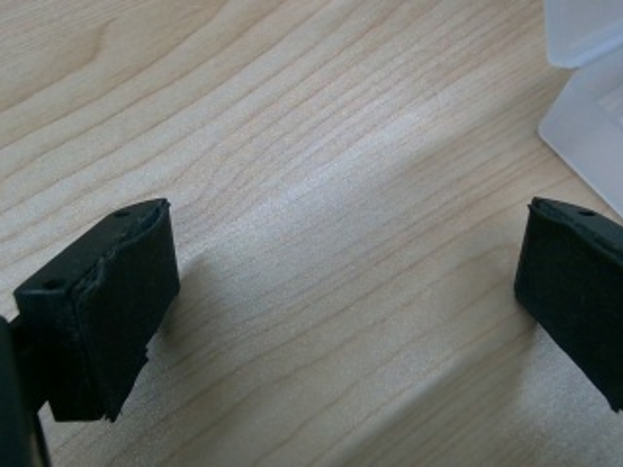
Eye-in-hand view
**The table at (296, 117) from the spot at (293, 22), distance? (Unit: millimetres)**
39

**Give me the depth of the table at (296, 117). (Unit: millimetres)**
121

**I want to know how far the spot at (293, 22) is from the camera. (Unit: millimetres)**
137

